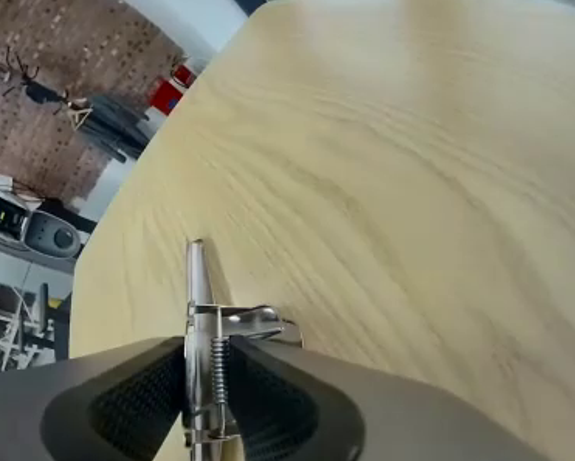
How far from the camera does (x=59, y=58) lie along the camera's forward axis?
42.50 inches

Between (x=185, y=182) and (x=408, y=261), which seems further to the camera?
(x=185, y=182)

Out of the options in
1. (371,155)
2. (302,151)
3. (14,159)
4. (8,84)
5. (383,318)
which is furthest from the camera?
(14,159)

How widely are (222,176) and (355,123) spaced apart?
0.10 m

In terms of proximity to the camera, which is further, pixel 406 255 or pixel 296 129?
pixel 296 129

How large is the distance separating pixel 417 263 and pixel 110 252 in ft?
1.11

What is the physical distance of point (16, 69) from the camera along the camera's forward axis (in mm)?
755

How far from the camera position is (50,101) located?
105.6 cm

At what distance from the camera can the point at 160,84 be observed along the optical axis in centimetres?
119.1

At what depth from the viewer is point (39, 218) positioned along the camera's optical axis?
1087mm

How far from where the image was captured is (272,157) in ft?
0.52

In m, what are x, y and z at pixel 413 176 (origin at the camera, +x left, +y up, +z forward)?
(-0.058, 0.024, 0.108)

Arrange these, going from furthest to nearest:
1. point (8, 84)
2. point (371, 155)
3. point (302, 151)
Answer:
point (8, 84)
point (302, 151)
point (371, 155)

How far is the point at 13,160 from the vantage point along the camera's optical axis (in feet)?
4.03

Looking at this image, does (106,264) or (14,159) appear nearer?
(106,264)

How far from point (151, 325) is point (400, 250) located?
0.596 feet

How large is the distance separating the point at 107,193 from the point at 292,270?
9.185 feet

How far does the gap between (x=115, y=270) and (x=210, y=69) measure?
32.1cm

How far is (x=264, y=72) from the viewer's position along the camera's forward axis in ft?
0.67

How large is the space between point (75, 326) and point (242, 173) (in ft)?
1.21

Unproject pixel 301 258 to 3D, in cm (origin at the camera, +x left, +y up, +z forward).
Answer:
(-0.7, -1.4, 12.2)

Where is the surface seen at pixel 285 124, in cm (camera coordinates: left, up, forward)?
(-0.2, 7.5, 16.3)

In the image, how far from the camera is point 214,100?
242 mm
